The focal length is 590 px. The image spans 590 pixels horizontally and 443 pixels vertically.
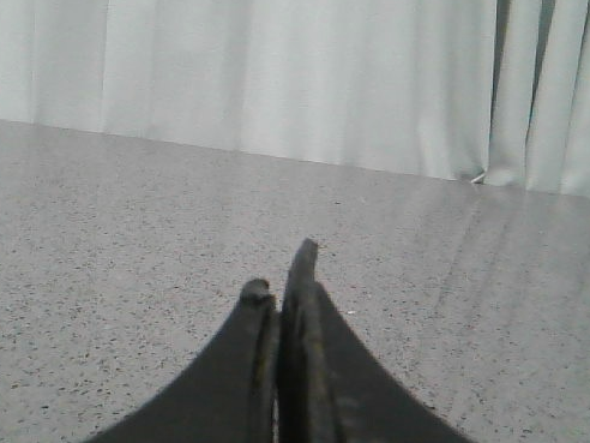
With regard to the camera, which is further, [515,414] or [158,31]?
[158,31]

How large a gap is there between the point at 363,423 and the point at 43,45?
2.528 ft

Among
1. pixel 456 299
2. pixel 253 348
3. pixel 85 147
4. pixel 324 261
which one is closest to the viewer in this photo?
pixel 253 348

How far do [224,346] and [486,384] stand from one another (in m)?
0.274

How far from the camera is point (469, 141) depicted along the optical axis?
0.790 meters

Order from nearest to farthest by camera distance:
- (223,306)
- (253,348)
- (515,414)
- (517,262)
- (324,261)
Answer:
(253,348) → (515,414) → (223,306) → (324,261) → (517,262)

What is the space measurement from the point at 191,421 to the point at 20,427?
0.705 ft

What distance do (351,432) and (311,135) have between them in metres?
0.737

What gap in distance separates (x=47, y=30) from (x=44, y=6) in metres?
0.028

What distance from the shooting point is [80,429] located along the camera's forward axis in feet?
0.829

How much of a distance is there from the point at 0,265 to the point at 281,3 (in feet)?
1.624

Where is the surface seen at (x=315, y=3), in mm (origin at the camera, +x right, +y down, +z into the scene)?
(27, -277, 733)

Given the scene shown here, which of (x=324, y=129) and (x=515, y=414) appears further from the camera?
(x=324, y=129)

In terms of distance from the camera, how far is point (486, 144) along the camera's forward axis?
78.9 centimetres

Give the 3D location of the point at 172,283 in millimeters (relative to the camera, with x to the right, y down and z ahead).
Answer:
(-81, 41, 392)

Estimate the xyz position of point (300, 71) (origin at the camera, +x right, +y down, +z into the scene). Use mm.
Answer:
(7, -197, 762)

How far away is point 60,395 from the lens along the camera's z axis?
0.888ft

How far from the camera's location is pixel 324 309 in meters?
0.107

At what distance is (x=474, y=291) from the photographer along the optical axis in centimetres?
45.4

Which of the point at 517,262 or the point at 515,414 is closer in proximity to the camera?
the point at 515,414

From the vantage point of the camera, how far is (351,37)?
747mm

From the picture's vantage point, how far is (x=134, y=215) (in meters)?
0.509

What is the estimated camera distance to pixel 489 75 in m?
0.754
